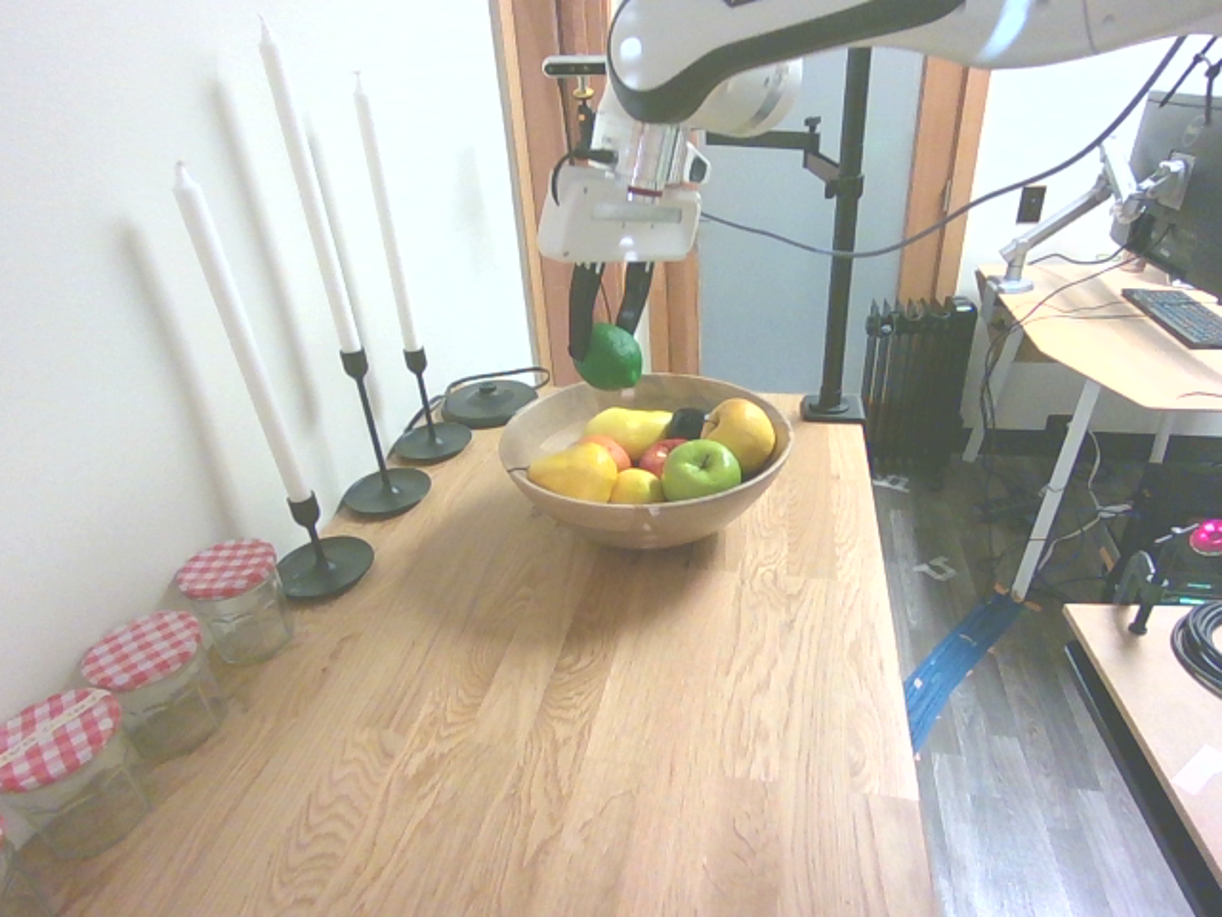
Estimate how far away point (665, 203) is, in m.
0.736
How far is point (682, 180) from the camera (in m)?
0.707
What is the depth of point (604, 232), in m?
0.686
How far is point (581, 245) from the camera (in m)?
0.671
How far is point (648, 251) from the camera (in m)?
0.746
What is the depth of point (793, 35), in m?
0.480
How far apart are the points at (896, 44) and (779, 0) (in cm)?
7.9
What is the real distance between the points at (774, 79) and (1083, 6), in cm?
21.4
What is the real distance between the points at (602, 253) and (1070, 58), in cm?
37.6
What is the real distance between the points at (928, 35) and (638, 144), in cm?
26.1
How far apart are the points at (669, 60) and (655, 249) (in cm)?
24.2
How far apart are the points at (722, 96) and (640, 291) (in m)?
0.247
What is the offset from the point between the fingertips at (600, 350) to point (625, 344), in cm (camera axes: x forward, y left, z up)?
1.1, -2.6, 0.8
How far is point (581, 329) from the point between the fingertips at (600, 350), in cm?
4.7
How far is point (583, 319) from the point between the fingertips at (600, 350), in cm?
5.5
